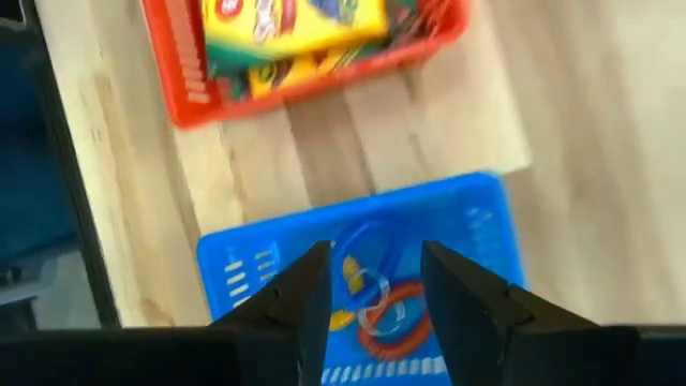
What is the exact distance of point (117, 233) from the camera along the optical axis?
0.889ft

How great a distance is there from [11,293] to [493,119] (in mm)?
1018

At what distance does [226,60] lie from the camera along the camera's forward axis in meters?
0.190

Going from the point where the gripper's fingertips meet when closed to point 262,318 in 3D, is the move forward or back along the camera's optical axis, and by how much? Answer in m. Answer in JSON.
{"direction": "back", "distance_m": 0.049}

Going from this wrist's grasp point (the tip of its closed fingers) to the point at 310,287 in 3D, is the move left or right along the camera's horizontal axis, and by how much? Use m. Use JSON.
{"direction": "left", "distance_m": 0.019}

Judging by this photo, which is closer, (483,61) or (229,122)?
(483,61)

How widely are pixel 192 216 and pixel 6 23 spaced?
0.637 ft

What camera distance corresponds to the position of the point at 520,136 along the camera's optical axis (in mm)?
194

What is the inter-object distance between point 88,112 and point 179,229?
0.121m

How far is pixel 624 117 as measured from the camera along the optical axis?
0.181 metres

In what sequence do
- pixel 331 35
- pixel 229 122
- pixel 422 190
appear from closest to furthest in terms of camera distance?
1. pixel 422 190
2. pixel 331 35
3. pixel 229 122

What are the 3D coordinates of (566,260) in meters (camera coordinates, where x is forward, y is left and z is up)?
(0.192, -0.121, -0.037)

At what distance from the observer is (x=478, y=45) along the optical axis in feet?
0.646

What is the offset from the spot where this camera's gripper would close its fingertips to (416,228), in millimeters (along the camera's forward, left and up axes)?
(99, -29, -3)

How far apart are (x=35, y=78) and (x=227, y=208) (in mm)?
201

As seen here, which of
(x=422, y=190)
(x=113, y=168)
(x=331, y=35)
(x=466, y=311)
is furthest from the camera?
(x=113, y=168)

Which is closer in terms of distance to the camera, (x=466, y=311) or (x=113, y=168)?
(x=466, y=311)

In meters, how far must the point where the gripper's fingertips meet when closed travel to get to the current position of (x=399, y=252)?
0.106

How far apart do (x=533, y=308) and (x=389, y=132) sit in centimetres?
16.0

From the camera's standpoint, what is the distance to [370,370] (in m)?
0.210

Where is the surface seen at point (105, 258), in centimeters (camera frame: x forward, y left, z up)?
(27.6, 19.6, -5.2)

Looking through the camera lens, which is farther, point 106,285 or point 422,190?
point 106,285

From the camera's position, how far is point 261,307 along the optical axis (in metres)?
0.064

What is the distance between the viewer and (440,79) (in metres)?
0.203

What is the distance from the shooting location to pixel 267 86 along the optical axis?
0.657 ft

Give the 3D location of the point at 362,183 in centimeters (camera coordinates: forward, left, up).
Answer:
(21.9, -0.8, 0.6)

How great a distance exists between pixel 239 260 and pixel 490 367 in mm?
163
